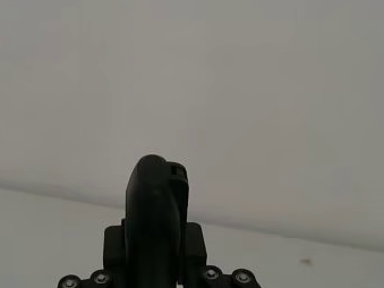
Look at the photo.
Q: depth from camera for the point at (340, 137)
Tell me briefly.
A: The range from the camera to the point at (340, 137) is 44.4 centimetres.
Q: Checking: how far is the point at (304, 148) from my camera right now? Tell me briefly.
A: In camera coordinates, the point at (304, 148) has a depth of 45.3 centimetres.
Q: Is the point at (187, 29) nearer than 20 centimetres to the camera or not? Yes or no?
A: No
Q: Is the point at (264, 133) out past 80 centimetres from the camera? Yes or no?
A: No
